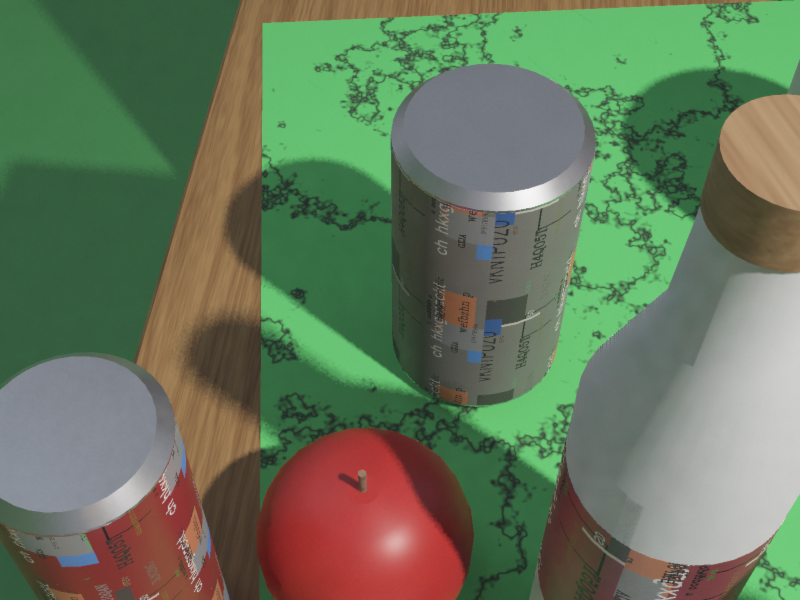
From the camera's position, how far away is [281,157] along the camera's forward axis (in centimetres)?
52.9

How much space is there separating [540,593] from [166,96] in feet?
3.807

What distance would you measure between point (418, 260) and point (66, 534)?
6.19 inches

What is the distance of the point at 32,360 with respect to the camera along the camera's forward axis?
3.904ft

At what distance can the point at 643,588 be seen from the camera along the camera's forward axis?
30.4 cm

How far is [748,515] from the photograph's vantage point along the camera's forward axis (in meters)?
0.269

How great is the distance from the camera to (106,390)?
0.974 ft

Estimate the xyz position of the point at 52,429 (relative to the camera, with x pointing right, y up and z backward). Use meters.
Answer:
(-0.087, -0.032, -0.290)

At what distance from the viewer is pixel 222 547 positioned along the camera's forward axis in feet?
1.362

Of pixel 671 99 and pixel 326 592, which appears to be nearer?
pixel 326 592

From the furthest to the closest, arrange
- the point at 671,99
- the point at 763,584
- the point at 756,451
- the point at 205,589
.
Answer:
the point at 671,99, the point at 763,584, the point at 205,589, the point at 756,451

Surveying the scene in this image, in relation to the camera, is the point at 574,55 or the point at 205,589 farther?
the point at 574,55

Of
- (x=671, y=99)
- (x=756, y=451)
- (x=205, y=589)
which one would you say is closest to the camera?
(x=756, y=451)

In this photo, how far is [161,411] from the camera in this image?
0.967 ft

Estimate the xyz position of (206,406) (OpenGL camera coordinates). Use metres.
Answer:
(-0.075, -0.041, -0.451)

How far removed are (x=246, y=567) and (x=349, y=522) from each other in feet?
0.253

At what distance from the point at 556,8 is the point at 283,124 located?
159mm

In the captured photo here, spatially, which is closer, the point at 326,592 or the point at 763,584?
the point at 326,592

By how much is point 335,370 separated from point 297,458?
89 millimetres

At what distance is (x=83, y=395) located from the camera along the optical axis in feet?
0.971

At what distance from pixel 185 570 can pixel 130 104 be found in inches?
45.84

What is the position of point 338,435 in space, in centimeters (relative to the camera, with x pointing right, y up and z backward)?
(-2.0, -4.4, -37.7)

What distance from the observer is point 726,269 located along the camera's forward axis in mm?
225
